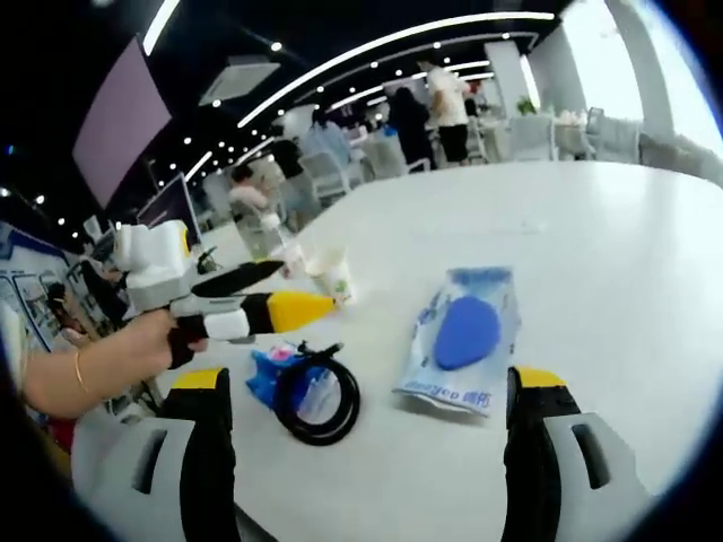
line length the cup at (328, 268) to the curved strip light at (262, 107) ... 4.98 meters
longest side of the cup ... 0.09 meters
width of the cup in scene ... 0.05 meters
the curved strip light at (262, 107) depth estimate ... 3.67 meters
